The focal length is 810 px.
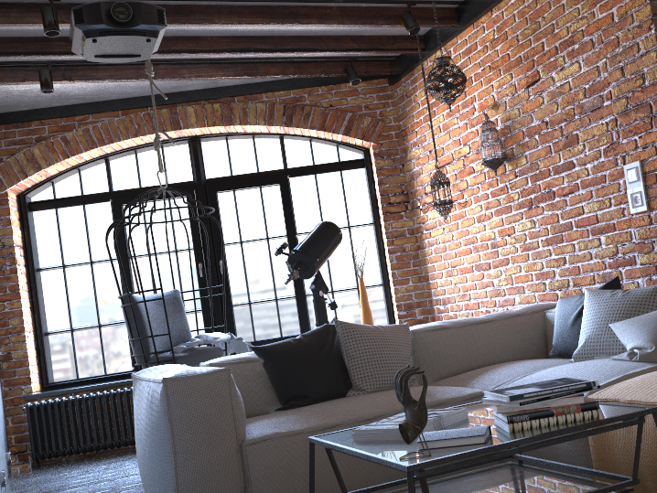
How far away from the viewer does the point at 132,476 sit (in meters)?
4.93

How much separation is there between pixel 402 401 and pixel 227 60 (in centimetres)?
440

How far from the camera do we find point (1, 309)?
6.44m

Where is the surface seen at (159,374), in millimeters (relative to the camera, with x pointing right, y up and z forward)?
(-713, -543, 3476)

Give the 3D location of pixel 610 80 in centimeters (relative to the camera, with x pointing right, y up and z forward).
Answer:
(148, 88, 420)

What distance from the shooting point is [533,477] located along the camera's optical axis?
96.8 inches

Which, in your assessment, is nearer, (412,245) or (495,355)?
(495,355)

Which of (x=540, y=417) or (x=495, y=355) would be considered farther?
(x=495, y=355)

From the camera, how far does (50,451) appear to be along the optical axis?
6.13 meters

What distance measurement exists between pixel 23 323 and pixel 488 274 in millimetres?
3596

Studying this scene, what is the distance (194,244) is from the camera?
6786 mm

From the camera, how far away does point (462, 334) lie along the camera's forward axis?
4.24 meters

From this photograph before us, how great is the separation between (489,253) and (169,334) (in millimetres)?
2207

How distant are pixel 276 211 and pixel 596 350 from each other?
136 ft

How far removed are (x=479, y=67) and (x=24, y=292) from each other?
3.92 m

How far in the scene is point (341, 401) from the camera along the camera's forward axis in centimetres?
355

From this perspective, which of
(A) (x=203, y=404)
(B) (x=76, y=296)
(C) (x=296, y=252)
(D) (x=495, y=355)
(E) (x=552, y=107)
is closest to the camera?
(A) (x=203, y=404)

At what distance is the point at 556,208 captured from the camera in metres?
4.75

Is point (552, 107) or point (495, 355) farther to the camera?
point (552, 107)

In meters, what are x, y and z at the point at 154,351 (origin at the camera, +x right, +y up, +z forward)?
(-1.06, -0.64, 4.99)

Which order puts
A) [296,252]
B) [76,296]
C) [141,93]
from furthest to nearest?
1. [76,296]
2. [141,93]
3. [296,252]

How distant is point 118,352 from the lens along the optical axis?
4288 centimetres

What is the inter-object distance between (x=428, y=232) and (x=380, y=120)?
104 centimetres
